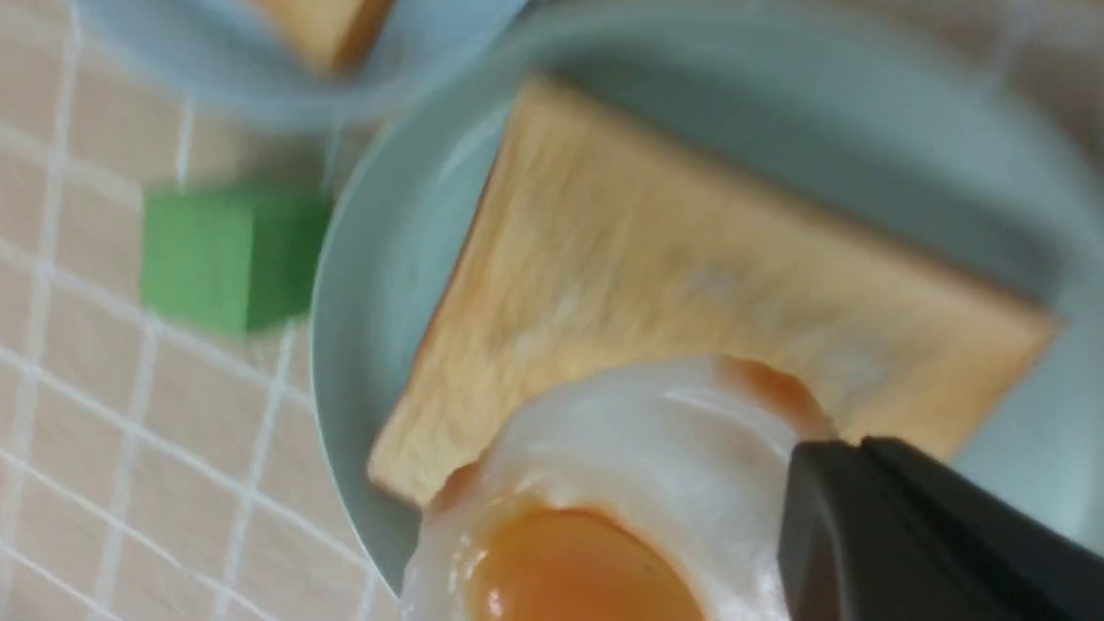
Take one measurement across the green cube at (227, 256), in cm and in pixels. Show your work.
True size ≈ 4.6 cm
Endpoints: (141, 253), (317, 261)
Apparent size = √((317 - 141)² + (261 - 253)²) = 176 px
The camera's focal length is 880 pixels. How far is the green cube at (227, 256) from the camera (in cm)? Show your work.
Distance = focal length · true size / apparent size = 880 · 4.6 / 176 = 23.0 cm
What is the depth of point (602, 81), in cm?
20.6
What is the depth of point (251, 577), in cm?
29.2
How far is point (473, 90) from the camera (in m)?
0.21
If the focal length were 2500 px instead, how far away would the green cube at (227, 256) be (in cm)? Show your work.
Distance = focal length · true size / apparent size = 2500 · 4.6 / 176 = 65.3 cm
